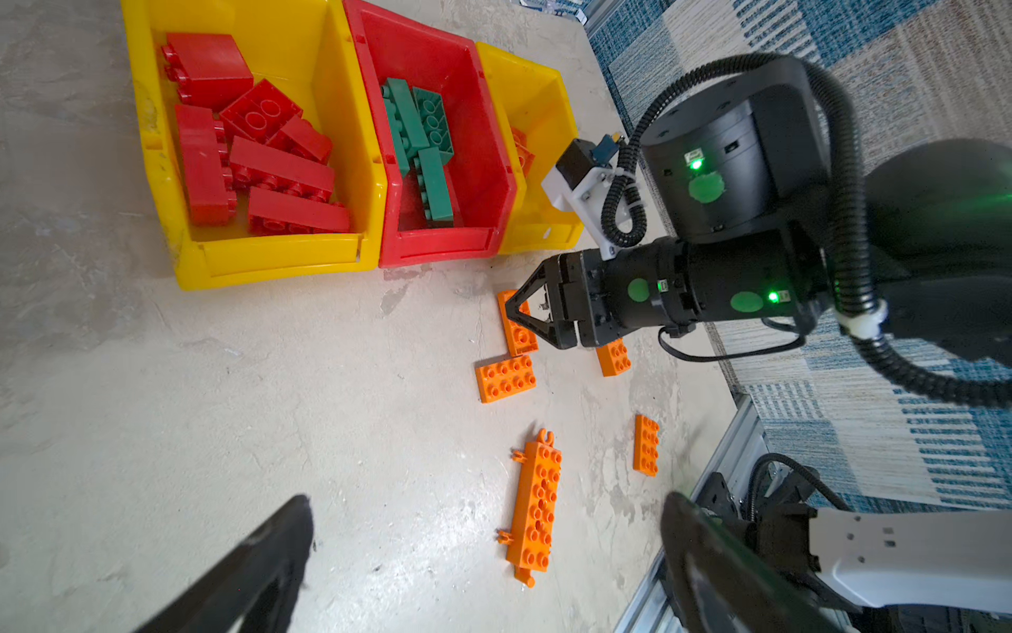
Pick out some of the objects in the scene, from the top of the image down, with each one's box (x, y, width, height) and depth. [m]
yellow plastic bin: [122, 0, 265, 290], 0.275 m
red plastic bin: [344, 0, 173, 268], 0.335 m
red toy brick: [162, 33, 92, 78], 0.236 m
yellow plastic bin: [477, 43, 106, 211], 0.415 m
green toy brick: [382, 78, 48, 80], 0.321 m
red toy brick: [220, 79, 83, 64], 0.256 m
green toy brick: [413, 87, 41, 78], 0.354 m
red toy brick: [176, 104, 61, 122], 0.220 m
red toy brick: [267, 118, 66, 46], 0.259 m
red toy brick: [230, 137, 105, 66], 0.238 m
green toy brick: [413, 148, 40, 79], 0.322 m
red toy brick: [248, 188, 103, 47], 0.237 m

